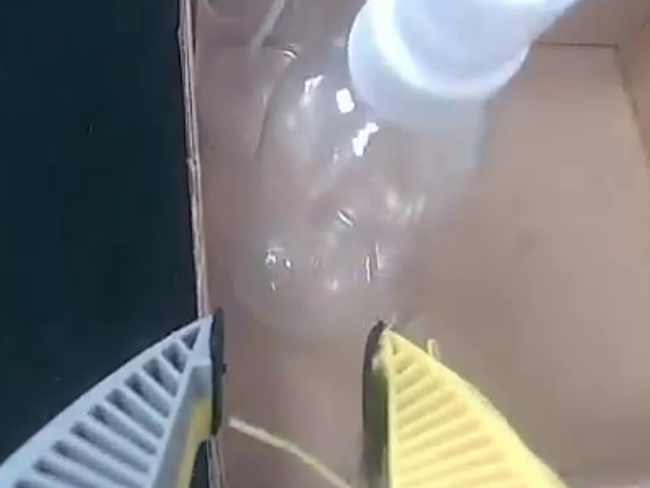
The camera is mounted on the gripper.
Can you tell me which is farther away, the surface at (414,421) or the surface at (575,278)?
The surface at (575,278)
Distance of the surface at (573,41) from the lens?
About 267 mm
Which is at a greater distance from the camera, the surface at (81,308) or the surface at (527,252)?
The surface at (527,252)
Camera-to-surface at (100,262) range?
About 211 mm
